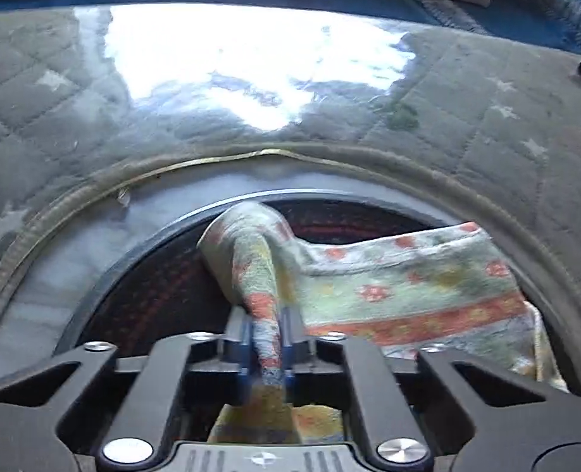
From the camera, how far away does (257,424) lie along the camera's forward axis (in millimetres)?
140

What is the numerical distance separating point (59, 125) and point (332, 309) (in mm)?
178

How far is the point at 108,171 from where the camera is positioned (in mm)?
216

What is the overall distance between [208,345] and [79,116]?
0.193 meters

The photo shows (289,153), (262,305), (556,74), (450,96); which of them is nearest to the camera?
(262,305)

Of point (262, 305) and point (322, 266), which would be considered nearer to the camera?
point (262, 305)

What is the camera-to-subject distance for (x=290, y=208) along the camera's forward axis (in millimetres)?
223

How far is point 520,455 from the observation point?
5.8 centimetres

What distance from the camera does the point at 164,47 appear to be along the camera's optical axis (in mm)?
304

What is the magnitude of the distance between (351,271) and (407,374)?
0.323ft

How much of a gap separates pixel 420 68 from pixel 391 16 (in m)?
1.078

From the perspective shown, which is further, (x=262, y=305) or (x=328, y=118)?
(x=328, y=118)

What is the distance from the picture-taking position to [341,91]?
0.303 meters

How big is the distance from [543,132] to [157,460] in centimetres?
36.6

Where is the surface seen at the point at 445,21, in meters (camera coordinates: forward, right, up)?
(1.349, 0.510, 0.684)

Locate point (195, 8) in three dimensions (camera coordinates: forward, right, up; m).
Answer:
(0.354, -0.078, 0.189)

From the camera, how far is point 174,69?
287mm

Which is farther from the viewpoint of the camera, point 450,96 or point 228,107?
point 450,96

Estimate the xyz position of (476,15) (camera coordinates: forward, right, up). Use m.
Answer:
(1.452, 0.678, 0.772)

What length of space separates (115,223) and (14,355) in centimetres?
7.5

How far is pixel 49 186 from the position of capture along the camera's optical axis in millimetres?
205

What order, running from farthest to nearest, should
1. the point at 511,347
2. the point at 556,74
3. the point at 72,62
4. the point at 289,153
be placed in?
the point at 556,74, the point at 72,62, the point at 289,153, the point at 511,347

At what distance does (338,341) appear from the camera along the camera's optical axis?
105 millimetres
